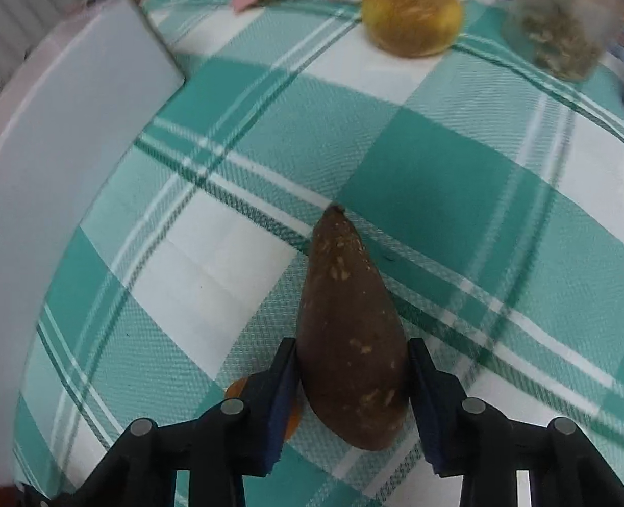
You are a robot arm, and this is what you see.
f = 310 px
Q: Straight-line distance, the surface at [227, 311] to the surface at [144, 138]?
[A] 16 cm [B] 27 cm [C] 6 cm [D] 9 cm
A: [A] 16 cm
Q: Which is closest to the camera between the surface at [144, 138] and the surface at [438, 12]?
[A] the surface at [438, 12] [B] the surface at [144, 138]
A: [A] the surface at [438, 12]
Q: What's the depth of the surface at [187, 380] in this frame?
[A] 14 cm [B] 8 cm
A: [A] 14 cm
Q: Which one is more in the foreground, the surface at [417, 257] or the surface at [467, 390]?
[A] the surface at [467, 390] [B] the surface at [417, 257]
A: [A] the surface at [467, 390]
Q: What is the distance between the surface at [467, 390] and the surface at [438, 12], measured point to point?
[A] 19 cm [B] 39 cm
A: [A] 19 cm
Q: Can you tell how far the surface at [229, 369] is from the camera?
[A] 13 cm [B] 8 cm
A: [A] 13 cm
